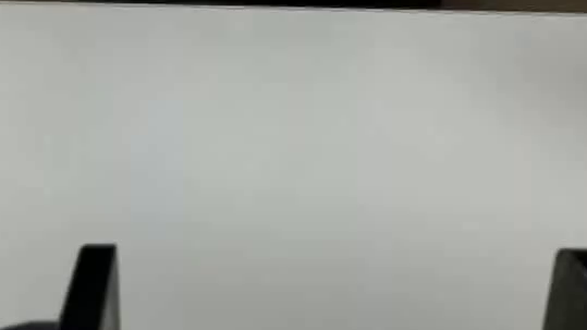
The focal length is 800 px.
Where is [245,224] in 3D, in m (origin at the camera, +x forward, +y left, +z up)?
(0.583, 0.036, -0.044)

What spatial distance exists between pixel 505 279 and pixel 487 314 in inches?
1.09

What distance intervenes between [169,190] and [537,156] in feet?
0.850

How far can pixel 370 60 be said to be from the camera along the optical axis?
58.0cm

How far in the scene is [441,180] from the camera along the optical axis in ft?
1.906

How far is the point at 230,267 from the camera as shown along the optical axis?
0.583 metres

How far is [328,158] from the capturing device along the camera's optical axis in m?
0.581

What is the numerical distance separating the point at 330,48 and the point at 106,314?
0.467 m

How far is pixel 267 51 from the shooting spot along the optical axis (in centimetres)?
58.1

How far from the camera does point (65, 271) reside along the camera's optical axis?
1.918 feet

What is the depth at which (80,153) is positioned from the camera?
0.583 m

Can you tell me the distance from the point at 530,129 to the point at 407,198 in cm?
9.6

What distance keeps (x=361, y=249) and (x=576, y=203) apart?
0.489 ft

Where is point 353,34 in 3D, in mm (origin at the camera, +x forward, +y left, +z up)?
(580, -41, 93)

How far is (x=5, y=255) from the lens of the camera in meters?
0.585

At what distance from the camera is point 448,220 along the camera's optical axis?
581mm

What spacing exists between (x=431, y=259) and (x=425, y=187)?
0.051 meters

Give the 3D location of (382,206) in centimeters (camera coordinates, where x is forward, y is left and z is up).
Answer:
(58.2, -6.2, -3.0)
